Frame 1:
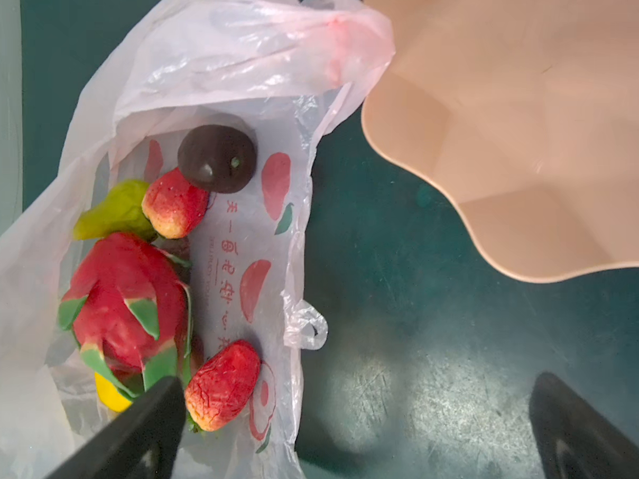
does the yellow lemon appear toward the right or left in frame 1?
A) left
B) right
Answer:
A
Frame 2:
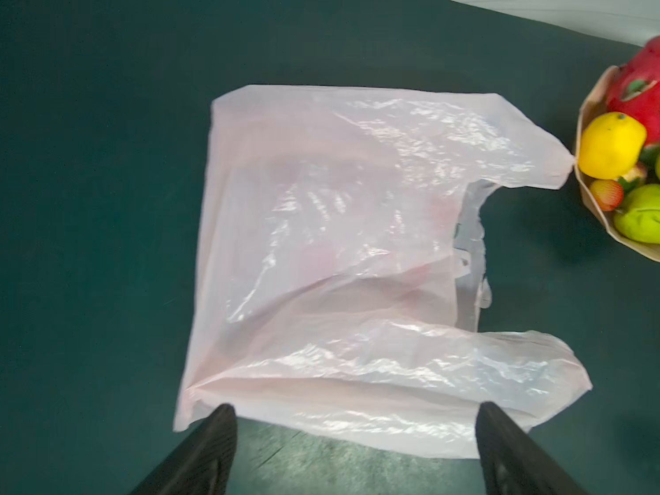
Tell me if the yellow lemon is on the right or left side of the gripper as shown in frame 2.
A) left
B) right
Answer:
B
